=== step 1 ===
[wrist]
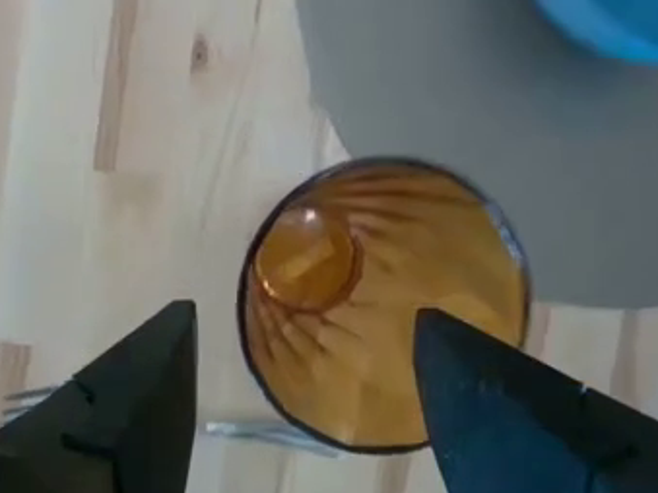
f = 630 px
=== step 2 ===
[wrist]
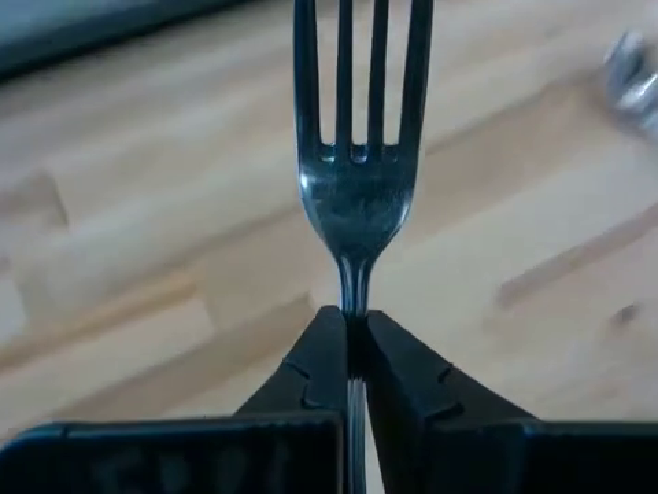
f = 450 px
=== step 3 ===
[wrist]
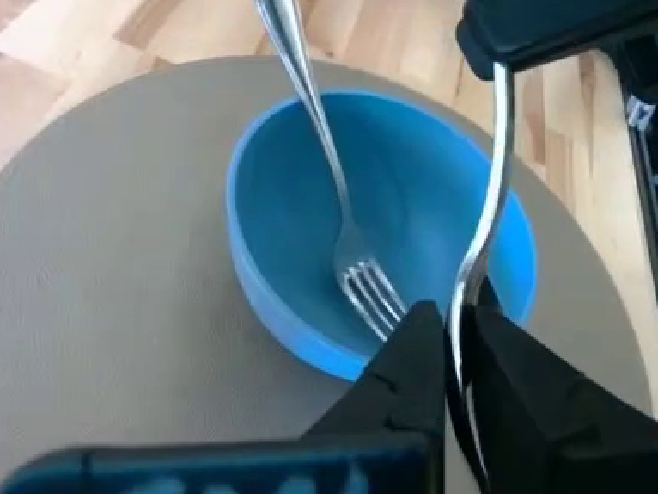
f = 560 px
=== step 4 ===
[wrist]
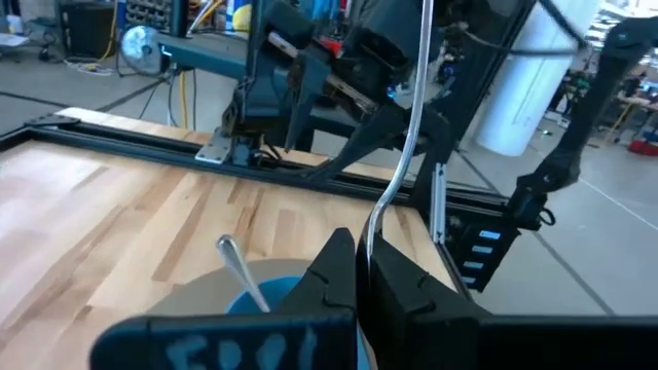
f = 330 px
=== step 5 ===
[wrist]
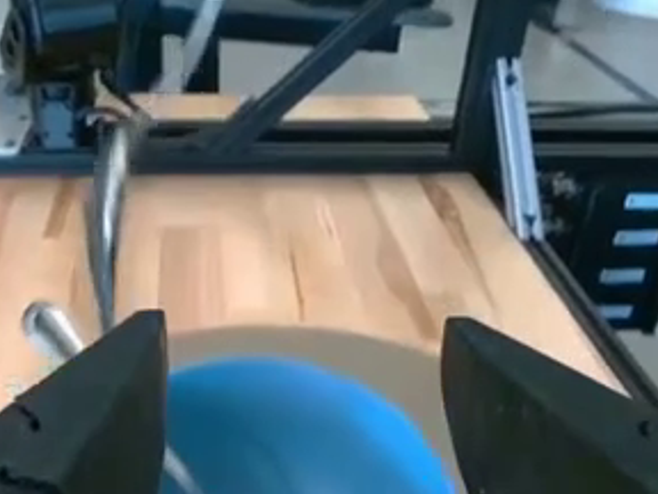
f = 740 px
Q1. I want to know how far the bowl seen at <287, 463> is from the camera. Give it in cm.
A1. 34.7 cm

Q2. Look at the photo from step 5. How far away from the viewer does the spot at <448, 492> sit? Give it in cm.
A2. 28.9 cm

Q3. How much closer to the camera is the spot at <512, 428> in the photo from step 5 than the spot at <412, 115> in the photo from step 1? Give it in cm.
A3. 26.3 cm

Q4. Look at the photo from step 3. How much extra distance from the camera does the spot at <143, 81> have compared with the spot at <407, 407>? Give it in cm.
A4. 27.1 cm

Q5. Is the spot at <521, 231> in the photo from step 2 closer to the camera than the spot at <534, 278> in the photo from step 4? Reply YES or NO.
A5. YES

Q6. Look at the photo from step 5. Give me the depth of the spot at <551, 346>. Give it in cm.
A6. 48.9 cm

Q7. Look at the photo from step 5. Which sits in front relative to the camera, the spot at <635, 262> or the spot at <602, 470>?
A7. the spot at <602, 470>

